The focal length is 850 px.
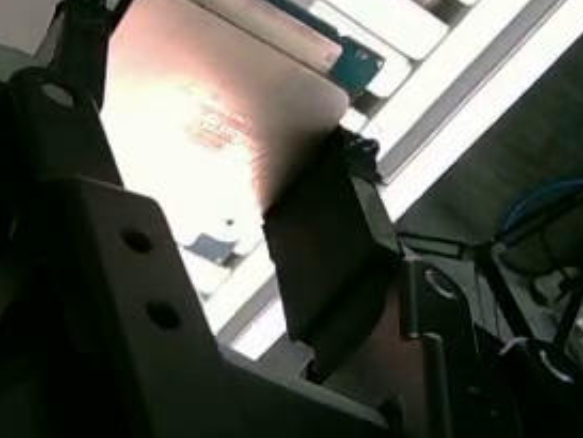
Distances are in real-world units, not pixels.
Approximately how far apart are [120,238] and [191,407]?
0.067 feet

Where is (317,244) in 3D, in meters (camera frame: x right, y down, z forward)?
(0.004, 0.004, 0.144)

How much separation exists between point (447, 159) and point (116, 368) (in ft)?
0.82

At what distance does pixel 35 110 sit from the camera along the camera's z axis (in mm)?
99

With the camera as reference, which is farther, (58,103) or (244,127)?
(244,127)

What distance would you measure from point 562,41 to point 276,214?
0.17 metres

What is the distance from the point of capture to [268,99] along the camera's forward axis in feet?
0.48

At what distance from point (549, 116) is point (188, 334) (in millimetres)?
1322

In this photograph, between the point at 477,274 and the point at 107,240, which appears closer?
the point at 107,240

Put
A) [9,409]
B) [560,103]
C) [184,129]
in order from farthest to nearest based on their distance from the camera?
1. [560,103]
2. [184,129]
3. [9,409]

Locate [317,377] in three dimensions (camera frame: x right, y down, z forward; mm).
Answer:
(3, 23, 128)

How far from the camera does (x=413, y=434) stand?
93 millimetres

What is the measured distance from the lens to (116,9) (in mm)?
132

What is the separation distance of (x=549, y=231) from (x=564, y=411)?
1315 mm

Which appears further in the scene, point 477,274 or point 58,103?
point 477,274

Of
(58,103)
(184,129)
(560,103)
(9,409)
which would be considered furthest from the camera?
(560,103)

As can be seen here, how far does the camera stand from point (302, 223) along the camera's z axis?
0.15 metres

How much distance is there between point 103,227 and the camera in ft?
0.27

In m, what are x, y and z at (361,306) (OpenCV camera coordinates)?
(0.010, 0.013, 0.127)

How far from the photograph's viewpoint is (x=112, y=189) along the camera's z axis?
3.56 inches

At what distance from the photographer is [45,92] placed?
0.10 metres

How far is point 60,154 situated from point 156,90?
0.05 m

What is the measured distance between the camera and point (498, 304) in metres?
1.28
